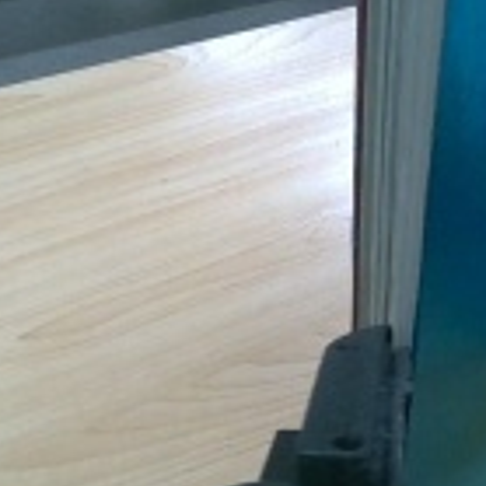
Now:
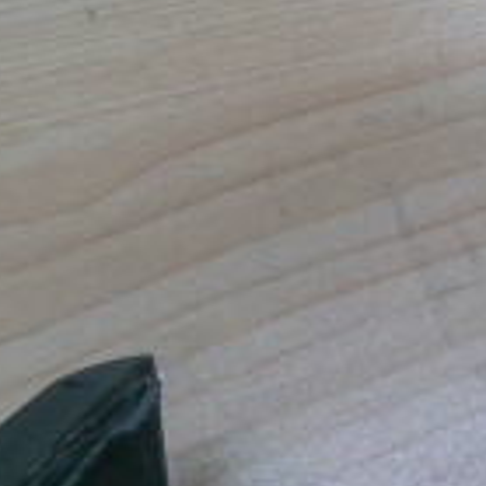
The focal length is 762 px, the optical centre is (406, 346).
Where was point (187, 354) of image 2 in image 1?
out of view
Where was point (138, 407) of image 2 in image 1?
on the gripper
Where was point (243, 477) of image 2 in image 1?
out of view
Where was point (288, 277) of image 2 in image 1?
out of view
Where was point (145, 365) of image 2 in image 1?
on the gripper
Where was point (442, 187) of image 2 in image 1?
out of view
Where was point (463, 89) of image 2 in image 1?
out of view
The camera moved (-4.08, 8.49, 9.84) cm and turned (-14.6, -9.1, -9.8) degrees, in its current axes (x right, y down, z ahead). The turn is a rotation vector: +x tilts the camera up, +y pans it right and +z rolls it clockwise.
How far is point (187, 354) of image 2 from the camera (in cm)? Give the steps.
In image 1: out of view, so can't triangulate
Estimated depth ≈ 11.9 cm
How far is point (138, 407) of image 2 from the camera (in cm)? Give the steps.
In image 1: it moves with the camera, so can't triangulate
Estimated depth ≈ 8.2 cm
